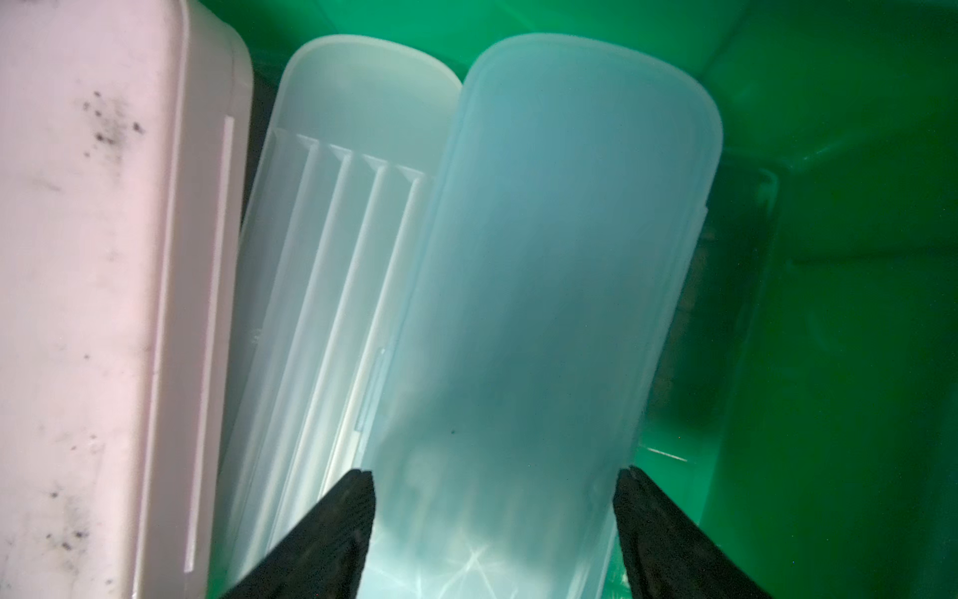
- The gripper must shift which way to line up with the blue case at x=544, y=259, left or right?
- right
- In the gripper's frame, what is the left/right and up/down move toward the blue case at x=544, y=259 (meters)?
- right: 0.018 meters, up: 0.053 meters
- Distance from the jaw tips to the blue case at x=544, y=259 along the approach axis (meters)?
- ~0.032 meters
